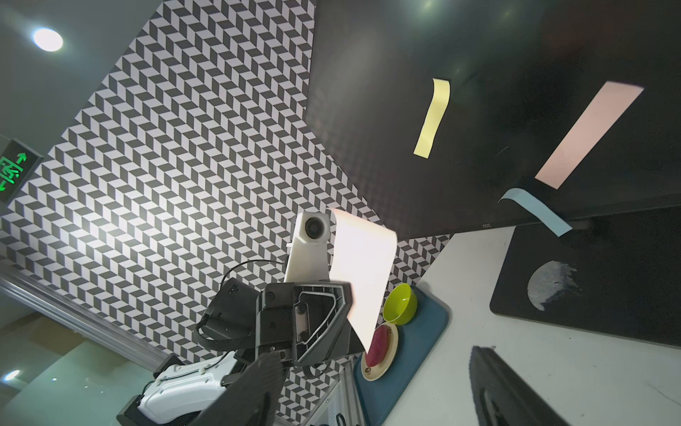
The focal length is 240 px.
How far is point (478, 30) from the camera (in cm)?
18.0
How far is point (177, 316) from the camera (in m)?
0.648
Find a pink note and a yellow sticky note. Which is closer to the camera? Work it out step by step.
Pink note: pixel (615, 95), depth ≈ 14.9 cm
Yellow sticky note: pixel (441, 92), depth ≈ 23.3 cm
Depths: 14.9 < 23.3
Closer: pink note
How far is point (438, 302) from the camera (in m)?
0.571
